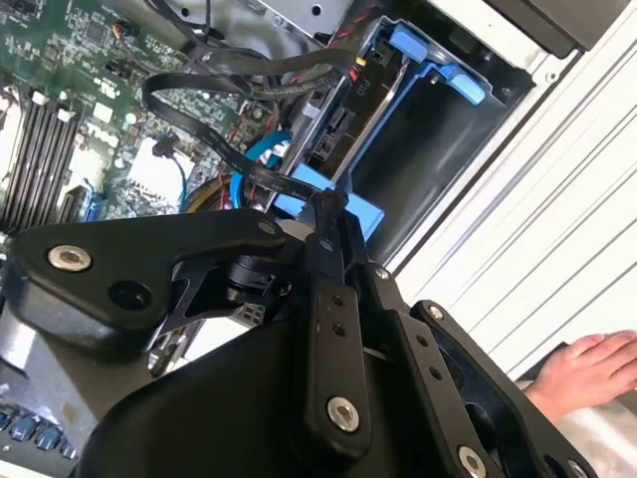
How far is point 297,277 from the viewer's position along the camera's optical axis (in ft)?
0.354

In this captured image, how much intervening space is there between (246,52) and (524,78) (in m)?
0.203

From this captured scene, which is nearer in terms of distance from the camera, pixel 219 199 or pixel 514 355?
pixel 219 199

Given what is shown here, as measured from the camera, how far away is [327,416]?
6.4 centimetres

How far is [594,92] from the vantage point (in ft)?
1.013

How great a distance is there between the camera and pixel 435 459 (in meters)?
0.066

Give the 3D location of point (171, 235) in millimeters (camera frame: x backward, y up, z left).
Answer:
(-90, 0, 33)

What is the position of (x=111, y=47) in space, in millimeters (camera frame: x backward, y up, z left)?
(-296, 144, 156)

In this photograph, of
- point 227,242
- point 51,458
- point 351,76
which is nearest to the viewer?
point 227,242

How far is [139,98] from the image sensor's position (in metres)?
0.311

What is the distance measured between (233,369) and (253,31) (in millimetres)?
288

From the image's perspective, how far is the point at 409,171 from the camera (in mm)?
247

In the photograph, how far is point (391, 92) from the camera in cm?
17.8

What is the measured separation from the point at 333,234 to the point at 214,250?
1.84 inches

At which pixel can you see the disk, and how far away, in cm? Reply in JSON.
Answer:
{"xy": [338, 134], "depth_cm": 18.5}

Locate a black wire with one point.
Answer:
(204, 82)

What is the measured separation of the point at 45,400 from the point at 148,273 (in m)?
0.027

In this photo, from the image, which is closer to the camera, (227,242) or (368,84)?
(227,242)

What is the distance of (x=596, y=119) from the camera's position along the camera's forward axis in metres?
0.318
